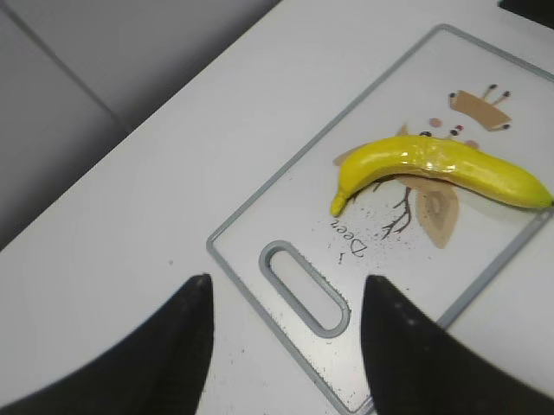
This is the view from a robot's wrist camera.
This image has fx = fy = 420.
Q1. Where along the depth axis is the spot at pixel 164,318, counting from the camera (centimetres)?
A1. 9.1

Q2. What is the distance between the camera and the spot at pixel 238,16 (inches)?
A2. 23.6

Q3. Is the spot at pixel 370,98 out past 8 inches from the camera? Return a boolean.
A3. true

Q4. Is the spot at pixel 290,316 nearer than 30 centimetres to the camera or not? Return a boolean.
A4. false

